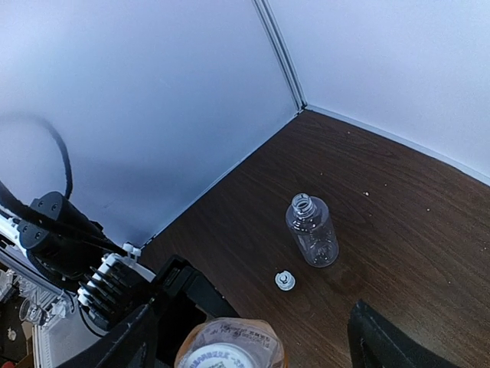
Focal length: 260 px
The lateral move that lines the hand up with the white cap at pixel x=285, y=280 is 6.3 cm right.
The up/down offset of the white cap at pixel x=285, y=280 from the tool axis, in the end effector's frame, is 25.3 cm down.
